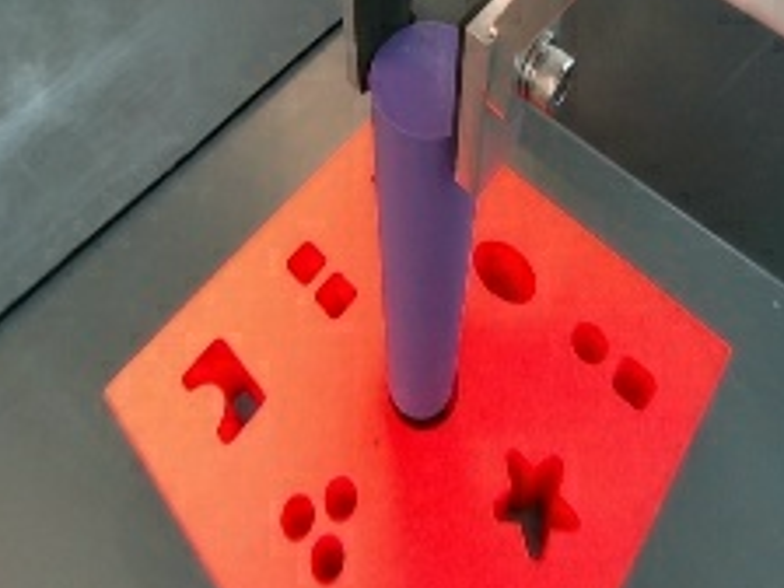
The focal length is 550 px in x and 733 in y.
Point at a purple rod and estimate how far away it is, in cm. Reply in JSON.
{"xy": [425, 211], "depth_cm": 15.8}
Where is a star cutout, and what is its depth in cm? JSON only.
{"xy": [533, 498], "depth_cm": 26.8}
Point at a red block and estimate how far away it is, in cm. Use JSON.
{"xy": [337, 530], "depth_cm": 24.0}
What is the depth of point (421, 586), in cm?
22.9
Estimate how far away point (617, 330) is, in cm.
28.1
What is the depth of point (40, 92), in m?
0.37
